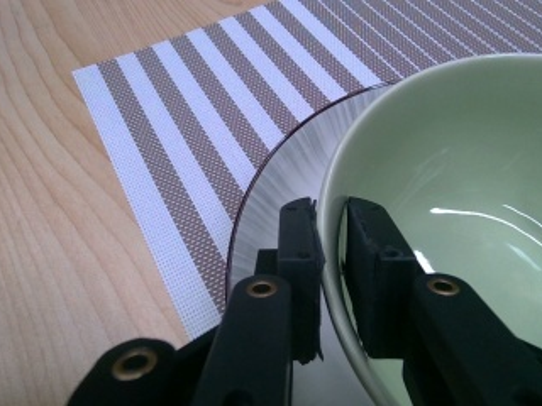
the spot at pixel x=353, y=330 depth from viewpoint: 0.07 m.
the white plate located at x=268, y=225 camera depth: 0.14 m.
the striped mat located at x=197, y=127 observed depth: 0.20 m.
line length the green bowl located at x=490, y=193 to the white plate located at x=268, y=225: 0.10 m.
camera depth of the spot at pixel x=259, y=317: 0.06 m.
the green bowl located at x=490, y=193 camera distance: 0.15 m.
